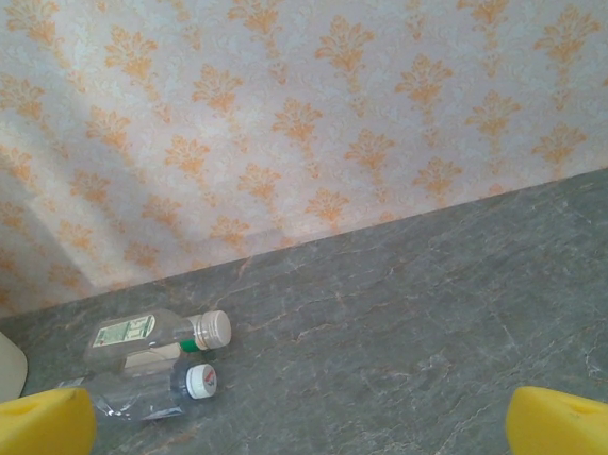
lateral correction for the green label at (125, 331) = left
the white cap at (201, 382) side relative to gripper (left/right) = left
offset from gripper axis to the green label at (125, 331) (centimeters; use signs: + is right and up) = (-19.5, -21.3)
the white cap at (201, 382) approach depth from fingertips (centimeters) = 23.9
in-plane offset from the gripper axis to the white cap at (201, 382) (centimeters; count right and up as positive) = (-9.4, -22.0)
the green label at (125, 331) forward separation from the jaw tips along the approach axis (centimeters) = 31.0
